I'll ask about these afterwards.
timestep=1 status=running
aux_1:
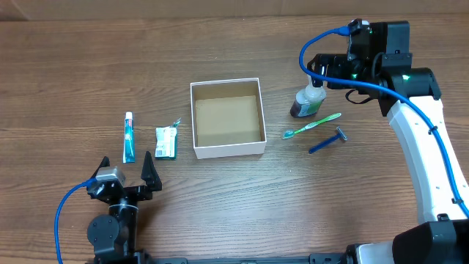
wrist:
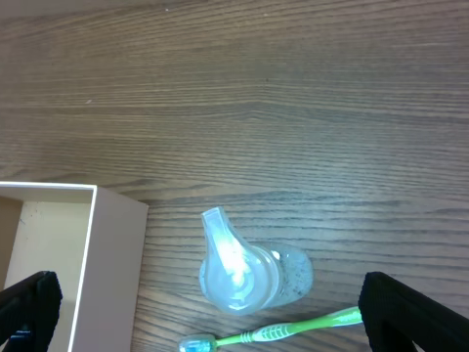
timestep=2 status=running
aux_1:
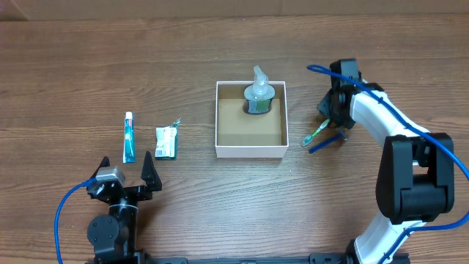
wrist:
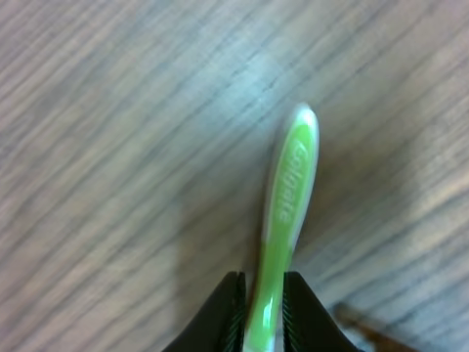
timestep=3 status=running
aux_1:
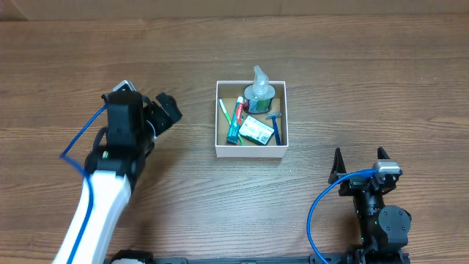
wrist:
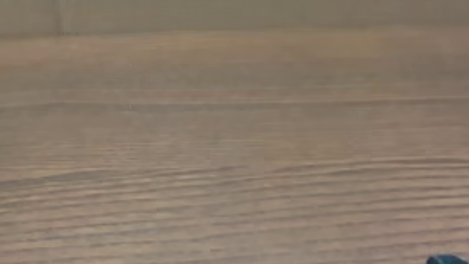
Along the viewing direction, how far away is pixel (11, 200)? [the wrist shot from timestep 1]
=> 372 millimetres.
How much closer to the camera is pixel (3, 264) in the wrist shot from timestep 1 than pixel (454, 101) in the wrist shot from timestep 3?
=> 142 millimetres.
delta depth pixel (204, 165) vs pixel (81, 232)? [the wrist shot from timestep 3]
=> 65 millimetres.
